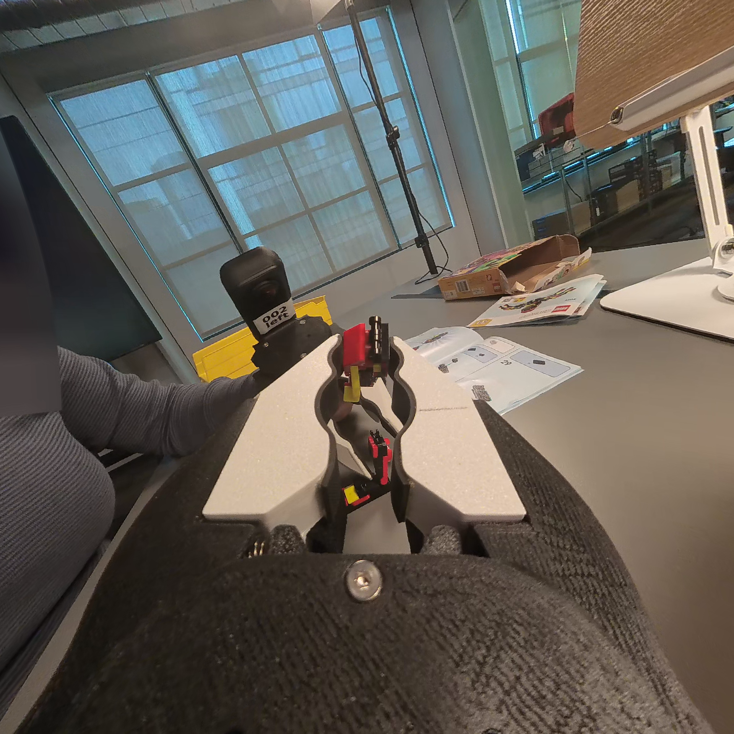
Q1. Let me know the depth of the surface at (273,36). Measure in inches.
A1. roughly 105.4 inches

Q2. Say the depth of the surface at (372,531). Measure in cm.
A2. roughly 19.1 centimeters

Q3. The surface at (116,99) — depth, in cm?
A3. roughly 241.4 centimeters

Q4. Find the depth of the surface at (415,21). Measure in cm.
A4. roughly 295.3 centimeters

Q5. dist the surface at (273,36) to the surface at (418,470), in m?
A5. roughly 3.981 meters

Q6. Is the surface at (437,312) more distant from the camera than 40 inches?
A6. no

